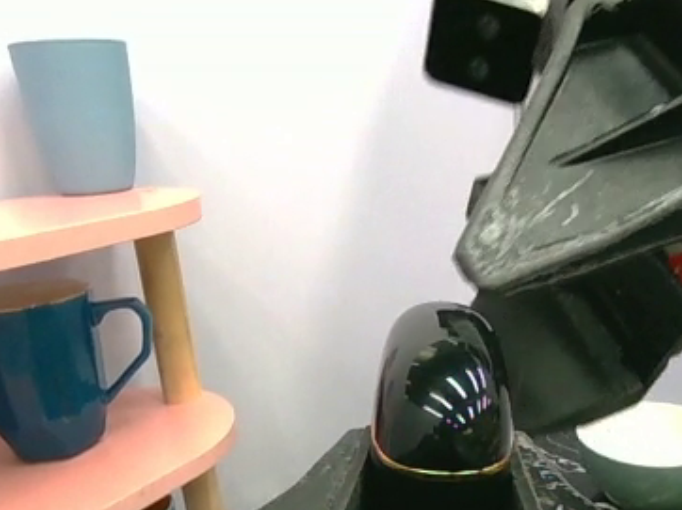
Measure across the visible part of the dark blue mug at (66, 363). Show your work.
True span ~ 11.5 cm
Edges: (42, 283), (91, 445)
Span in the image = sqrt((91 - 42)**2 + (445 - 283)**2) = 169 px
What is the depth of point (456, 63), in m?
0.27
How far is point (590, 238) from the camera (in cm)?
14.5
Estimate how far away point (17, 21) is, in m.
0.53
